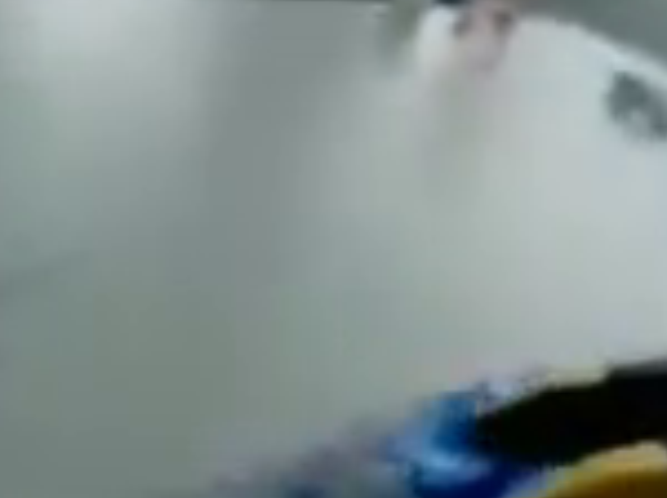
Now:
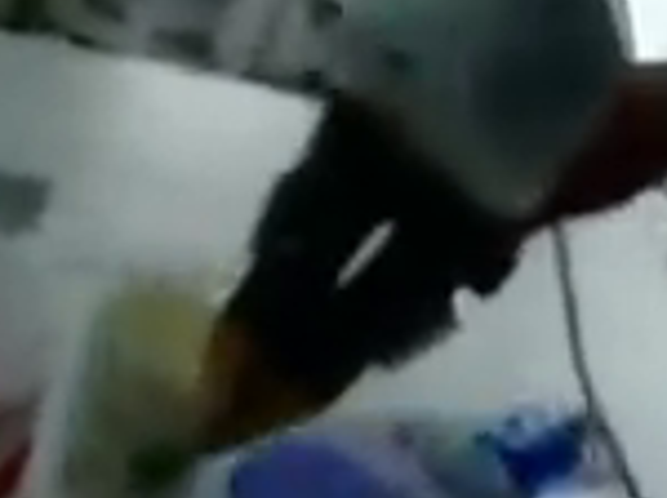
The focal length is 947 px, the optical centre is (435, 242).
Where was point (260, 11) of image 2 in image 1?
out of view
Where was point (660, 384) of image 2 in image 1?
[625, 293]
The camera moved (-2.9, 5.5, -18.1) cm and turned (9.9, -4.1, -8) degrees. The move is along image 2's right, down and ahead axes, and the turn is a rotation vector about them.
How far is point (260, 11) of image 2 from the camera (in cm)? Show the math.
Match in image 1: out of view, so can't triangulate
Depth ≈ 316.2 cm
